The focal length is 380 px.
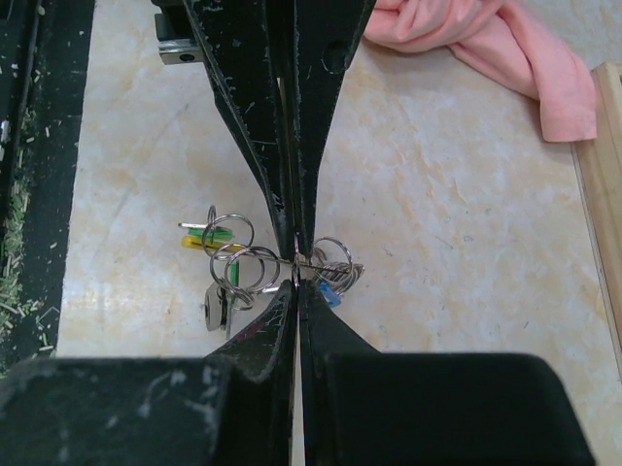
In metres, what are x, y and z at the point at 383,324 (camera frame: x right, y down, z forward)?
(0.056, 0.068, 0.293)

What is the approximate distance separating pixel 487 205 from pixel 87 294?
33.0 cm

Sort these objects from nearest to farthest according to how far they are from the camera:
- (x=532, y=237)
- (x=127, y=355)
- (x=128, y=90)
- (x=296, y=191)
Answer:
(x=296, y=191) < (x=127, y=355) < (x=128, y=90) < (x=532, y=237)

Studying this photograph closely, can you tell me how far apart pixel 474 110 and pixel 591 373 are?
267 millimetres

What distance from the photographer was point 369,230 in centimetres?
30.8

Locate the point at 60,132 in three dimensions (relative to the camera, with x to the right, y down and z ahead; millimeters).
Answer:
(-181, -75, 272)

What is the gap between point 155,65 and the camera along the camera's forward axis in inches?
11.38

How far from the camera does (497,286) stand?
332 millimetres

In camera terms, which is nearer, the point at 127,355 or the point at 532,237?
the point at 127,355

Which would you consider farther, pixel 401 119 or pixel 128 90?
pixel 401 119

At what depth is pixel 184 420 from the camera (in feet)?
0.10

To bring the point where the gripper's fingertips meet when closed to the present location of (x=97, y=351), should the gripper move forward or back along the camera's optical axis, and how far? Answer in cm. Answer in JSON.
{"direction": "forward", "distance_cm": 8.5}

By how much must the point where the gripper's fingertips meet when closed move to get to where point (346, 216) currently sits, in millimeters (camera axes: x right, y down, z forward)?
(32, -36, 156)

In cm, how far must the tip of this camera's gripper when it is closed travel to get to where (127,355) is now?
15.3

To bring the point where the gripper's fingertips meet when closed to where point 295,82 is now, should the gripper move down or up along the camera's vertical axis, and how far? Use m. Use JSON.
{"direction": "up", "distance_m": 0.064}

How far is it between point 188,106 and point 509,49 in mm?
311

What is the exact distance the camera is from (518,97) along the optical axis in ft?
1.30

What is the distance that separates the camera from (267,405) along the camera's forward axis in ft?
0.15

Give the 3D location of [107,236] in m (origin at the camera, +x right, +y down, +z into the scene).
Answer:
(-0.135, 0.000, 0.251)

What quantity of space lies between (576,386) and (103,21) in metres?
0.49

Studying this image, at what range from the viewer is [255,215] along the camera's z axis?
283mm

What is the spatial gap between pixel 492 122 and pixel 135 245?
0.34m

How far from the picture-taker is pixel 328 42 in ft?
0.33

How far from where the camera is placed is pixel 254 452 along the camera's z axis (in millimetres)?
37

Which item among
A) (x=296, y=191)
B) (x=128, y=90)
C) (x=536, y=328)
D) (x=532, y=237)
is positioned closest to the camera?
(x=296, y=191)

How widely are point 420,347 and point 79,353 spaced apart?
23.8 centimetres

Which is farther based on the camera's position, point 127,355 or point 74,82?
point 74,82
